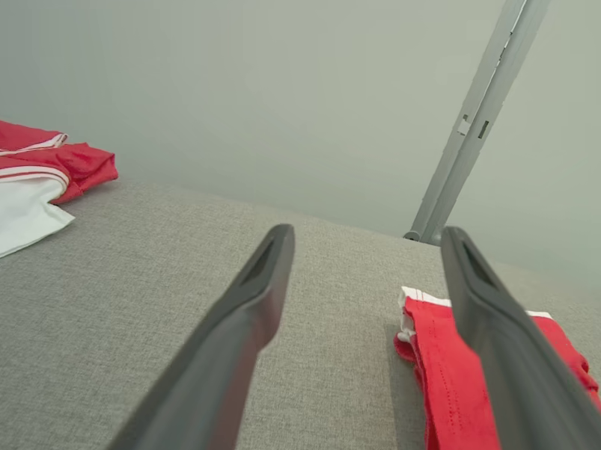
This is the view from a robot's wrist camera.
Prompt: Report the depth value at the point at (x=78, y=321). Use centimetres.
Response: Depth: 25.4 cm.

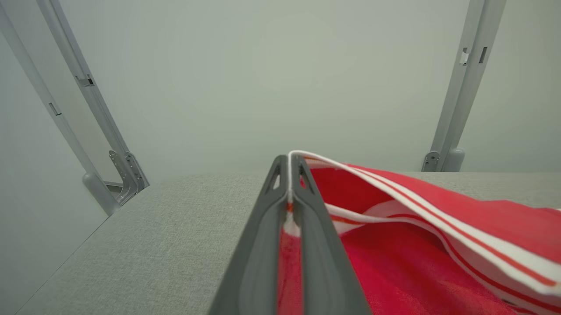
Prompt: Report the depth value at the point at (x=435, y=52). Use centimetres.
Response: Depth: 46.2 cm.

